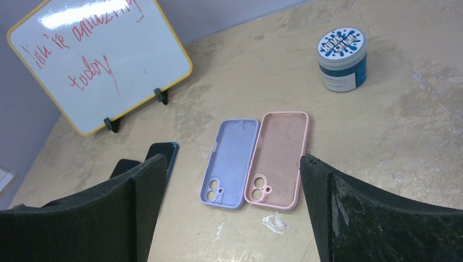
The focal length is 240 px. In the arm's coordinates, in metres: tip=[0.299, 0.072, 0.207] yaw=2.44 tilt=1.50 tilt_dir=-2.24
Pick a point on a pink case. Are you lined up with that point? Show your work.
Pink case: at (272, 188)
Spot straight below the gripper: (305, 226)
Error right in the image ≈ -0.036 m
Error up in the image ≈ 0.056 m
Image right, in the arm's axes = (cos(yaw), sin(yaw)) = (cos(2.44), sin(2.44)) = (-0.764, 0.645)
Image up, in the arm's axes = (-sin(yaw), cos(yaw)) = (-0.645, -0.764)
Move = error right × image right + error up × image up = -0.036 × (-0.764, 0.645) + 0.056 × (-0.645, -0.764) = (-0.009, -0.066) m
New position = tip + move = (0.299, 0.072) + (-0.009, -0.066) = (0.290, 0.006) m
Length of the move = √((-0.009)² + (-0.066)²) = 0.067 m
Lined up (within 0.02 m)? 0.067 ≥ 0.02, so no
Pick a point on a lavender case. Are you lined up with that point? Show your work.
Lavender case: at (224, 182)
Spot straight below the gripper: (305, 226)
Error right in the image ≈ -0.113 m
Error up in the image ≈ 0.076 m
Image right, in the arm's axes = (cos(yaw), sin(yaw)) = (cos(2.44), sin(2.44)) = (-0.764, 0.645)
Image up, in the arm's axes = (-sin(yaw), cos(yaw)) = (-0.645, -0.764)
Move = error right × image right + error up × image up = -0.113 × (-0.764, 0.645) + 0.076 × (-0.645, -0.764) = (0.037, -0.131) m
New position = tip + move = (0.299, 0.072) + (0.037, -0.131) = (0.336, -0.059) m
Length of the move = √(0.037² + (-0.131)²) = 0.136 m
Lined up (within 0.02 m)? 0.136 ≥ 0.02, so no
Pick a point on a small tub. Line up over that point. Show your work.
Small tub: at (343, 43)
Spot straight below the gripper: (305, 226)
Error right in the image ≈ 0.104 m
Error up in the image ≈ 0.211 m
Image right, in the arm's axes = (cos(yaw), sin(yaw)) = (cos(2.44), sin(2.44)) = (-0.764, 0.645)
Image up, in the arm's axes = (-sin(yaw), cos(yaw)) = (-0.645, -0.764)
Move = error right × image right + error up × image up = 0.104 × (-0.764, 0.645) + 0.211 × (-0.645, -0.764) = (-0.216, -0.094) m
New position = tip + move = (0.299, 0.072) + (-0.216, -0.094) = (0.083, -0.022) m
Length of the move = √((-0.216)² + (-0.094)²) = 0.236 m
Lined up to begin with (within 0.02 m)? 0.236 ≥ 0.02, so no
